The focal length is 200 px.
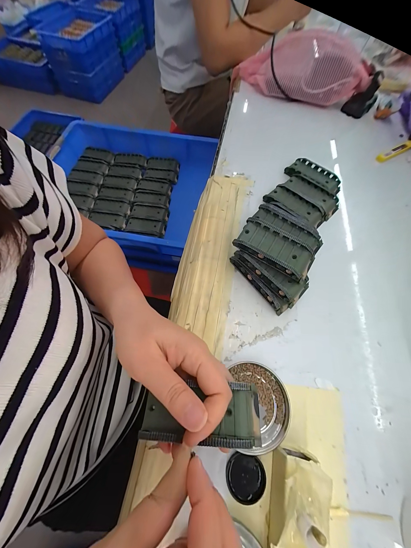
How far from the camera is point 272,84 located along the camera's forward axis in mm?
459

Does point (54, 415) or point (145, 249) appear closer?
point (54, 415)

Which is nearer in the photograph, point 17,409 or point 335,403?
point 17,409

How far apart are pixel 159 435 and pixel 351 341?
23.9 cm

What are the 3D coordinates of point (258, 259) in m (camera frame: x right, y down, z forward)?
(0.067, -0.019, 0.250)

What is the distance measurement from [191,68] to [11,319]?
91.3 centimetres

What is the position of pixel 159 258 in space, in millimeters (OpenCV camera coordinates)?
(-115, -40, 499)

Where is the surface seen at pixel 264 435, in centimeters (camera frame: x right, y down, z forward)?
(6.0, 16.5, 20.2)

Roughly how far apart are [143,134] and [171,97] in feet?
1.201

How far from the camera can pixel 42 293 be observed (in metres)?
0.160

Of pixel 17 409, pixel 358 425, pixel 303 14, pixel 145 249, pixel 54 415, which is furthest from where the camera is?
pixel 303 14

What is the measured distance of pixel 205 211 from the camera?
1.054ft

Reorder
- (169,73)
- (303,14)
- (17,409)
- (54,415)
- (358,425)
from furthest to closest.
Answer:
(169,73)
(303,14)
(358,425)
(54,415)
(17,409)

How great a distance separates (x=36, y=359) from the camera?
0.499ft

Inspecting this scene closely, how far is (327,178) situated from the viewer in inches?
14.06

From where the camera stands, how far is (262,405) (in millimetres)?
213

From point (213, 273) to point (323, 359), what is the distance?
6.69 inches

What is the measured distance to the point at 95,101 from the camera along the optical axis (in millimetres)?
1796

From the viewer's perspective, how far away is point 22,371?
14.7 cm

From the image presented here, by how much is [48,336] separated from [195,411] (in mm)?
129

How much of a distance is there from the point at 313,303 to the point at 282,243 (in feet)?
0.295

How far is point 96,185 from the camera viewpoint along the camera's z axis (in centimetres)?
55.8
